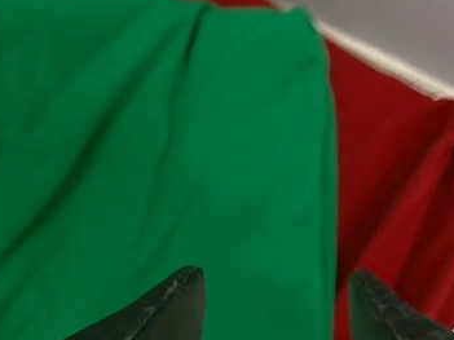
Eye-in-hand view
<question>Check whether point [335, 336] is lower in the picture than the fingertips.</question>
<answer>yes</answer>
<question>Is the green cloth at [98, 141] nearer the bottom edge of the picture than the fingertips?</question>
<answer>no</answer>
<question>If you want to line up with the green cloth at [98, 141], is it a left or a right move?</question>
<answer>left</answer>
